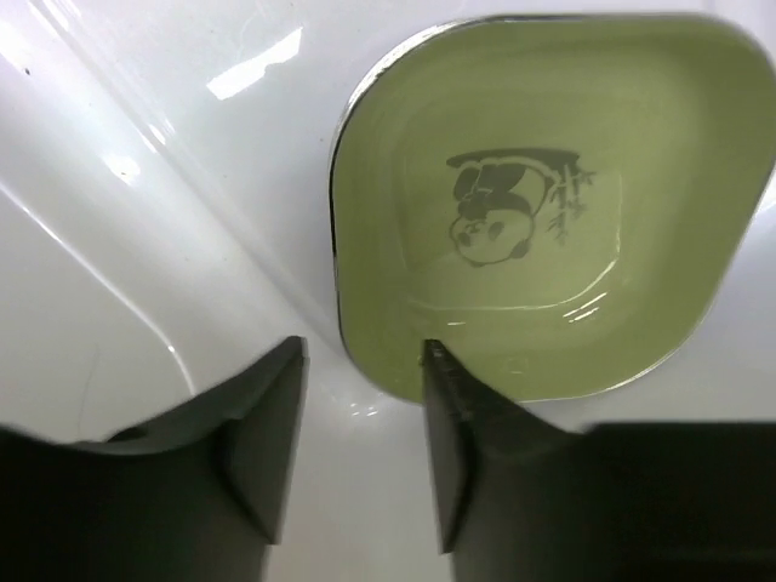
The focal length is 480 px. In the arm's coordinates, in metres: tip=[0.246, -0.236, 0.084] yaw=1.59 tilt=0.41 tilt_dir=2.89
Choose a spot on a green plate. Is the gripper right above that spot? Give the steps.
Green plate: pixel (548, 181)
Spot straight below the gripper: (356, 307)
Error right in the picture ≈ 0.077 m
Error up in the picture ≈ 0.039 m
Picture right, in the arm's axes = (cos(yaw), sin(yaw)) = (cos(1.59), sin(1.59)) = (-0.019, 1.000)
Picture up, in the arm's axes = (-sin(yaw), cos(yaw)) = (-1.000, -0.019)
Move = error right · picture right + error up · picture up = 0.077 · (-0.019, 1.000) + 0.039 · (-1.000, -0.019) = (-0.040, 0.076) m
Target = tip + move = (0.246, -0.236) + (-0.040, 0.076) = (0.206, -0.160) m
Length of the move = √((-0.040)² + 0.076²) = 0.086 m
Lined up (within 0.02 m)? 0.086 ≥ 0.02, so no
